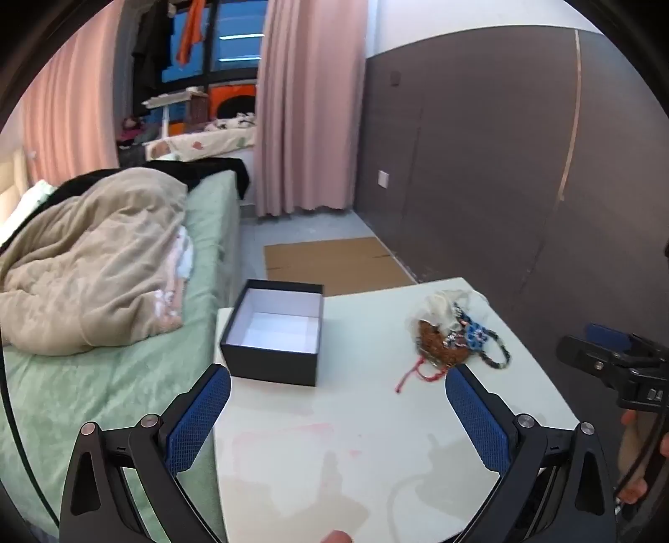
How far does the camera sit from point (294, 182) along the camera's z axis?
157.9 centimetres

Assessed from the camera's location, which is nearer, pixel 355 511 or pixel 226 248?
pixel 355 511

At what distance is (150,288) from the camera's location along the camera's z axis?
33.8cm

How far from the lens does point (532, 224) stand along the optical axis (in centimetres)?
56.8

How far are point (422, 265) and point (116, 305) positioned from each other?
115.5 cm

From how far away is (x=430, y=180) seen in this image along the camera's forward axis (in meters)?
0.999

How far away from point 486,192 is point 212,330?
87.7 centimetres

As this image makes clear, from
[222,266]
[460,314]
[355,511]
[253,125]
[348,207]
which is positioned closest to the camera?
[355,511]

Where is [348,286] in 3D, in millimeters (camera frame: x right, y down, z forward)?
(56, -16, 1168)

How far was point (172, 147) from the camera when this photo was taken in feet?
4.034

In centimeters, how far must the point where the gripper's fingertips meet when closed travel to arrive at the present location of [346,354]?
19.6

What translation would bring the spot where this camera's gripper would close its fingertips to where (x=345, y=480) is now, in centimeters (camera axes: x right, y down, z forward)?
(0.9, 14.4, 6.4)

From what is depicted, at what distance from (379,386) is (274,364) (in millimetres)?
124

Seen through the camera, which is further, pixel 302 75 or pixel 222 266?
pixel 302 75

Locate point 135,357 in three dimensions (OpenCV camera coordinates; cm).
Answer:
(-28.2, 9.4, 27.0)

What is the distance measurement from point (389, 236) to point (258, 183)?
87.5cm

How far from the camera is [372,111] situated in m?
1.324

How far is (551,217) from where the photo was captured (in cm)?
49.8

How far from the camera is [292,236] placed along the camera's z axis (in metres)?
1.523

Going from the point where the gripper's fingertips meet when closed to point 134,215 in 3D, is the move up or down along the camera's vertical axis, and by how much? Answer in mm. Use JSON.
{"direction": "up", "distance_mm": 211}

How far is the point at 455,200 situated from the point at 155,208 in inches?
39.00

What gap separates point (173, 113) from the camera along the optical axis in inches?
59.18

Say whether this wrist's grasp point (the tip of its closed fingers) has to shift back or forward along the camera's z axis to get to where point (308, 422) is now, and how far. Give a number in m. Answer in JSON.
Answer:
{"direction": "forward", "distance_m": 0.112}

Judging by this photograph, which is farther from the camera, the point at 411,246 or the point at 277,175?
the point at 277,175

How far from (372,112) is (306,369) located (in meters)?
1.628

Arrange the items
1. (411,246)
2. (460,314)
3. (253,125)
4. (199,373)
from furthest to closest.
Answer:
(253,125) → (411,246) → (460,314) → (199,373)

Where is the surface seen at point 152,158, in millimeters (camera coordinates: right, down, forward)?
(-1187, -854, 1187)
